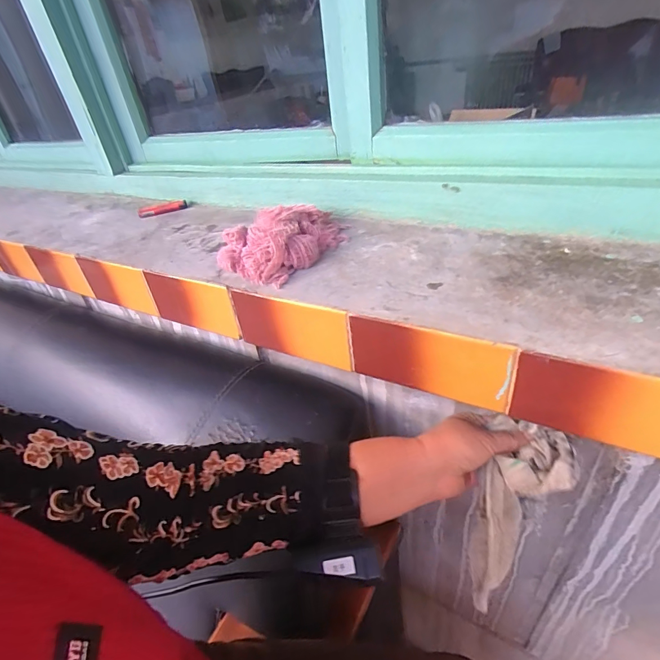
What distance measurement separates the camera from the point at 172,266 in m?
0.526

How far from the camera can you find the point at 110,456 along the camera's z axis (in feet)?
0.882

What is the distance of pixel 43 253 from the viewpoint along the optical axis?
2.173ft

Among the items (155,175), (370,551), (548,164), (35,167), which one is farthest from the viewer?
(35,167)

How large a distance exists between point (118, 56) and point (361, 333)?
0.773m

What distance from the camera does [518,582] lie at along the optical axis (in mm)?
607

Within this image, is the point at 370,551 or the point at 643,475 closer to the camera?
the point at 370,551

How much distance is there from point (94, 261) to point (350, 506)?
20.35 inches

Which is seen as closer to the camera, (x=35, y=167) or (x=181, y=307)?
(x=181, y=307)

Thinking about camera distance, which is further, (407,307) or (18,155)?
(18,155)

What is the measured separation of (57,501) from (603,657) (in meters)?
0.786

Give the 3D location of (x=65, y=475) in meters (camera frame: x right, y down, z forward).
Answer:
(-0.154, 0.084, 0.232)

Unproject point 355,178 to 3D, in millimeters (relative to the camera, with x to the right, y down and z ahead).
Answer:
(35, -209, 550)

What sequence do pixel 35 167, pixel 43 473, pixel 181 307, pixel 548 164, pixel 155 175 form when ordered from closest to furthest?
pixel 43 473 < pixel 548 164 < pixel 181 307 < pixel 155 175 < pixel 35 167

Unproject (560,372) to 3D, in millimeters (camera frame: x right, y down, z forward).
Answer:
(176, 32, 304)

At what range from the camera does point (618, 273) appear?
373 millimetres

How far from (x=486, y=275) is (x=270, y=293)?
225mm

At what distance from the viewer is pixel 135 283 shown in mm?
557

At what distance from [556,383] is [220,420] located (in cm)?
37.7

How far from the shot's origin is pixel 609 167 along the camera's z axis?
41.4cm

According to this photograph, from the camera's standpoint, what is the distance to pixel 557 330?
32.5 cm

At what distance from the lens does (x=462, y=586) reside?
70.1 centimetres

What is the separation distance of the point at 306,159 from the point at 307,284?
0.310 m
